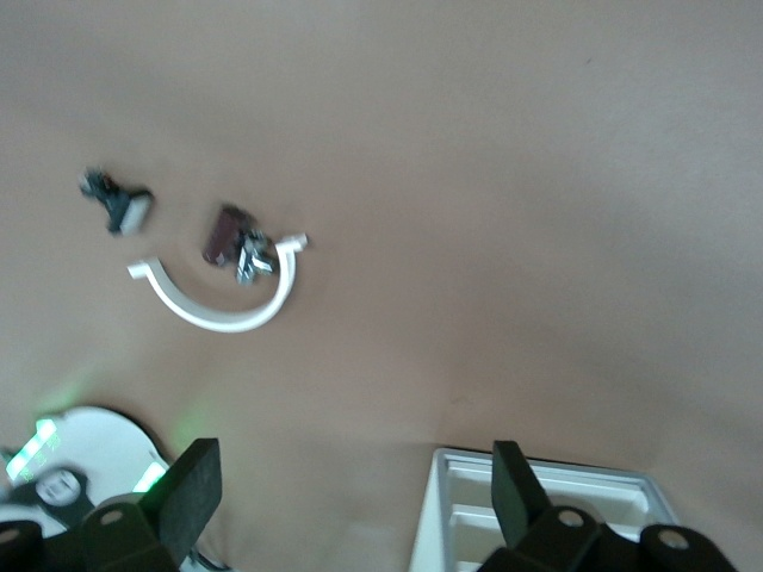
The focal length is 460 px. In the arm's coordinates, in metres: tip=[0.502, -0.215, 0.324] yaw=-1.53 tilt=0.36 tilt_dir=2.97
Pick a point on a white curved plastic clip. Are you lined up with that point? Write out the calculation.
White curved plastic clip: pixel (231, 322)
Where the gripper would land: (399, 210)
Error right in the picture ≈ -0.189 m
Error up in the picture ≈ -0.126 m
Picture right, in the arm's axes = (cos(yaw), sin(yaw)) = (cos(-1.53), sin(-1.53)) = (0.041, -0.999)
Picture up, in the arm's axes = (-sin(yaw), cos(yaw)) = (0.999, 0.041)
Move = error right × picture right + error up × picture up = -0.189 × (0.041, -0.999) + (-0.126) × (0.999, 0.041) = (-0.134, 0.184) m
New position = tip + move = (0.502, -0.215) + (-0.134, 0.184) = (0.368, -0.031) m
Length of the move = √((-0.134)² + 0.184²) = 0.228 m
Lined up (within 0.02 m)? 0.228 ≥ 0.02, so no
